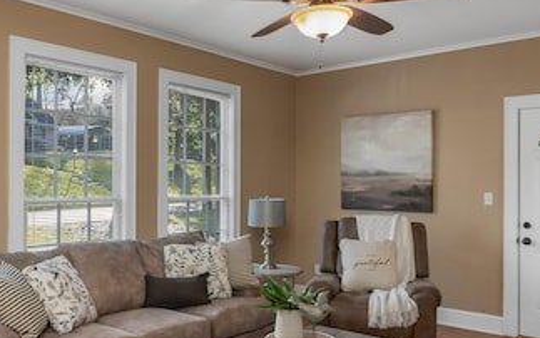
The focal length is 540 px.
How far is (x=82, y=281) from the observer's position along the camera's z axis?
3309 millimetres

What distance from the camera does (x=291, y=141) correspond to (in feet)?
20.8

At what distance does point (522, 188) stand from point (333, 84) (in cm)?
223

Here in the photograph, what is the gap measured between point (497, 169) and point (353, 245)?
163 centimetres

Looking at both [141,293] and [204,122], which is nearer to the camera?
[141,293]

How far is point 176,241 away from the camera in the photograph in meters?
4.27

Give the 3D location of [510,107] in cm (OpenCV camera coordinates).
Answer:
(213, -53, 503)

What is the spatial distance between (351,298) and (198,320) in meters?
1.32

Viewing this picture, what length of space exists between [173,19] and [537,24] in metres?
2.99

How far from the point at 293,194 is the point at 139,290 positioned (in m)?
2.94

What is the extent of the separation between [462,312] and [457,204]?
3.36 ft

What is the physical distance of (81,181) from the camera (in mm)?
4141

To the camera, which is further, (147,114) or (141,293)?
(147,114)

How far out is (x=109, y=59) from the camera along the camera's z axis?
431 centimetres

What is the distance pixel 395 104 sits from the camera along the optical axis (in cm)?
566

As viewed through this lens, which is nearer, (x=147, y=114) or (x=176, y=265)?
(x=176, y=265)

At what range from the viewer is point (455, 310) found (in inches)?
205

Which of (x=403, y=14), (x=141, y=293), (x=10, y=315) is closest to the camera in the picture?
(x=10, y=315)

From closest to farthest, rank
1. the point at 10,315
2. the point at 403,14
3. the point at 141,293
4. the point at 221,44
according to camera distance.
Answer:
the point at 10,315 → the point at 141,293 → the point at 403,14 → the point at 221,44

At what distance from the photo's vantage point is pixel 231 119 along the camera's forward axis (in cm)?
553

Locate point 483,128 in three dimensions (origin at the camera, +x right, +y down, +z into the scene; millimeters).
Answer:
(1961, -362, 5168)

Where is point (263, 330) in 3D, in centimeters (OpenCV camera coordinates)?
(-6, 121, 393)

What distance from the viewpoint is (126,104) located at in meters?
4.44
